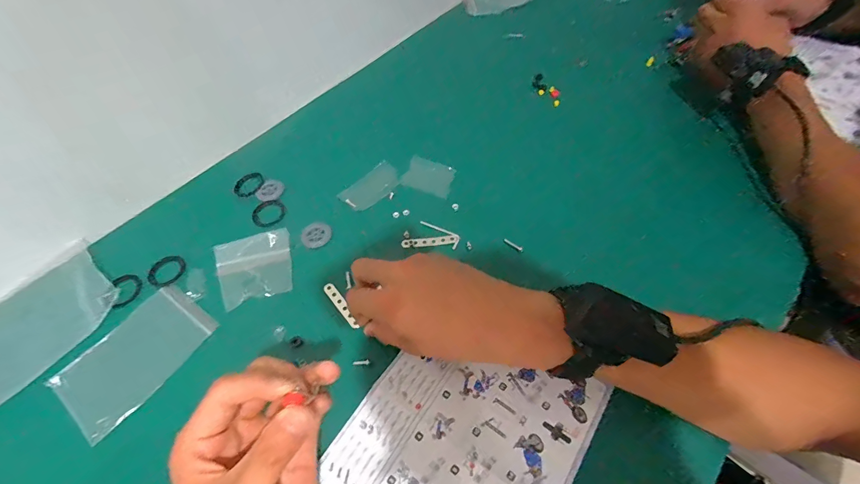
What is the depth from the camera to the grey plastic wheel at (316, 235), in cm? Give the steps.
Edges: (300, 235), (332, 235)
Physical size across the view ≈ 3.5 cm
Apparent size = 332 − 300 = 32 px
Focal length ≈ 390 px
Distance from the camera = focal length × physical size / apparent size = 390 × 3.5 / 32 = 42.7 cm
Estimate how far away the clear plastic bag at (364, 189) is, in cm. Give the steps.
Edges: (348, 205), (396, 169)
Physical size across the view ≈ 7.0 cm
Apparent size = √((396 − 348)² + (205 − 169)²) = 60 px
Distance from the camera = focal length × physical size / apparent size = 390 × 7.0 / 60 = 45.5 cm
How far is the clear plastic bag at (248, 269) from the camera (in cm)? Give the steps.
Edges: (218, 279), (291, 259)
Physical size across the view ≈ 8.1 cm
Apparent size = √((291 − 218)² + (279 − 259)²) = 76 px
Distance from the camera = focal length × physical size / apparent size = 390 × 8.1 / 76 = 41.6 cm
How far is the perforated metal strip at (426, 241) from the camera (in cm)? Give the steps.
Edges: (401, 244), (459, 239)
Physical size across the view ≈ 6.3 cm
Apparent size = √((459 − 401)² + (244 − 239)²) = 58 px
Distance from the camera = focal length × physical size / apparent size = 390 × 6.3 / 58 = 42.4 cm
